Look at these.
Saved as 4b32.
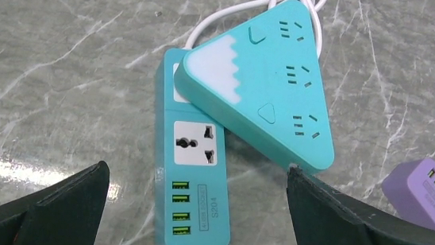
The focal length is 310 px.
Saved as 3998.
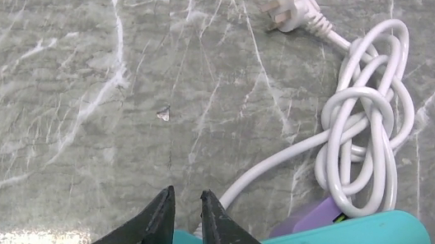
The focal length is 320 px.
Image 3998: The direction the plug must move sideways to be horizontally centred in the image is left.
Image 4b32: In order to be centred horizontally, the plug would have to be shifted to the left.
